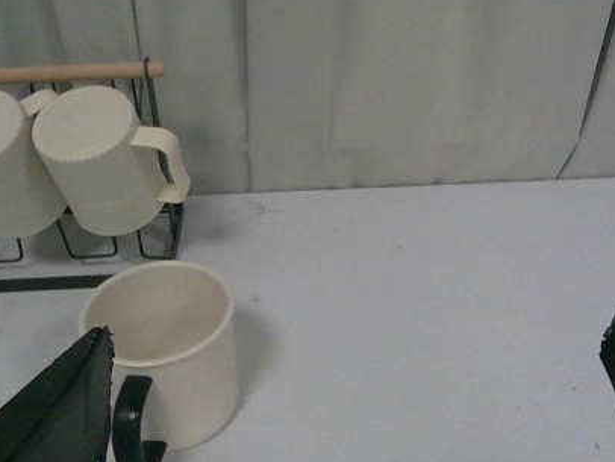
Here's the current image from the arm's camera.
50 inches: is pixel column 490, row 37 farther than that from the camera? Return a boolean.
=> false
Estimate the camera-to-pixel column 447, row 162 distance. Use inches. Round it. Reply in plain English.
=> 25 inches from the camera.
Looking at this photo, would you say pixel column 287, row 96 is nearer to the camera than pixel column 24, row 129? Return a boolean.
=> false
